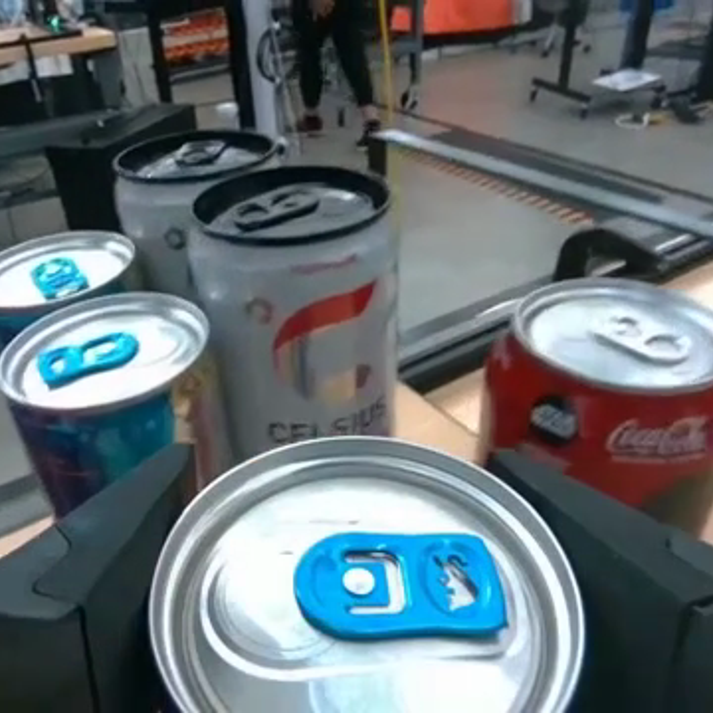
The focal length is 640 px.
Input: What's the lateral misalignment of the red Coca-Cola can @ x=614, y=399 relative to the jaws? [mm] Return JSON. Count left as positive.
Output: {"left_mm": -66}
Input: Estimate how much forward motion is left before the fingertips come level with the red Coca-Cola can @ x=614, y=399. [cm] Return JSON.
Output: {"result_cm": 4.0}
